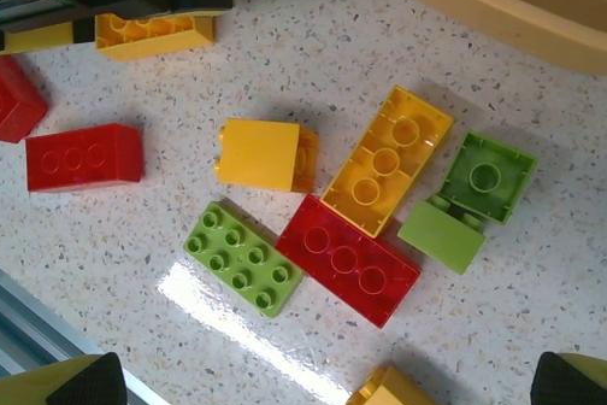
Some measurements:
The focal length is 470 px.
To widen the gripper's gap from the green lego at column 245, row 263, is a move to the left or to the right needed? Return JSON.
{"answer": "right"}

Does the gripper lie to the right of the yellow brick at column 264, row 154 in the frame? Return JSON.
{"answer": true}

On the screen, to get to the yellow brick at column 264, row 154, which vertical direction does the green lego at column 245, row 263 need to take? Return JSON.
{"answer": "up"}

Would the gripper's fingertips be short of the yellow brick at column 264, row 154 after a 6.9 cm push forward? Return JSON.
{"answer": true}

